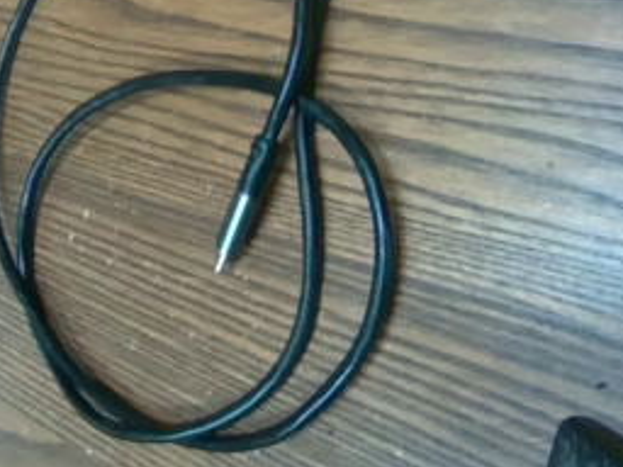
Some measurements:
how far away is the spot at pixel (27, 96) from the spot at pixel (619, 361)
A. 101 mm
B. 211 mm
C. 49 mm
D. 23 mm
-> B
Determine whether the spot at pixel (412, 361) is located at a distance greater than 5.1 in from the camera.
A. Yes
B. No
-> A
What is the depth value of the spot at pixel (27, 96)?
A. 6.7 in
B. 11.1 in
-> B
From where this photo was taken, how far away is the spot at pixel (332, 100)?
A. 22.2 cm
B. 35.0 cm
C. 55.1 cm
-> A
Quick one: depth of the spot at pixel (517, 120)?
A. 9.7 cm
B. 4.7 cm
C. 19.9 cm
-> C
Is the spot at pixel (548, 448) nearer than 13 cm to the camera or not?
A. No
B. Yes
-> A
